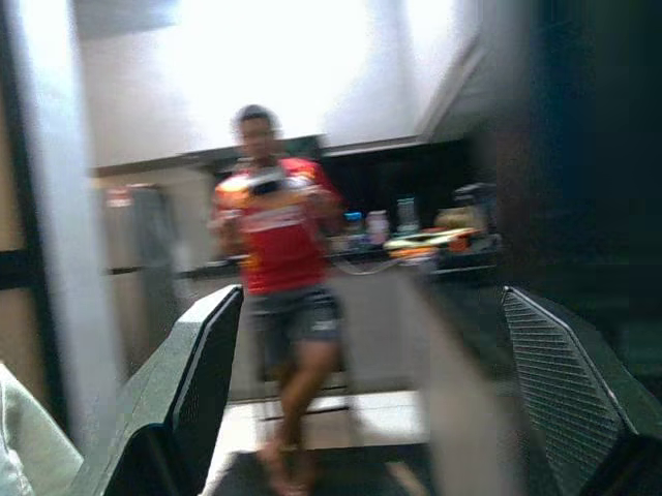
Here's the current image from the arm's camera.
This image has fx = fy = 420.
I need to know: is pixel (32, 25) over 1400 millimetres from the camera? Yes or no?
no
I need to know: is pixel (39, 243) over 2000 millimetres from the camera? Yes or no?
no
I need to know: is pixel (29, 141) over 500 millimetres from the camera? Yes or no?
yes
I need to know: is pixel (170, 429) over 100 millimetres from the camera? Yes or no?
no
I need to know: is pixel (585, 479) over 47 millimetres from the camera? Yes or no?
yes
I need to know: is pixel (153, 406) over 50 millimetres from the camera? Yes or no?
yes
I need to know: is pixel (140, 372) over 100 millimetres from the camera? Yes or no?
no
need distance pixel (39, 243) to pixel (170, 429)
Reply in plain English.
Just about 1103 millimetres.
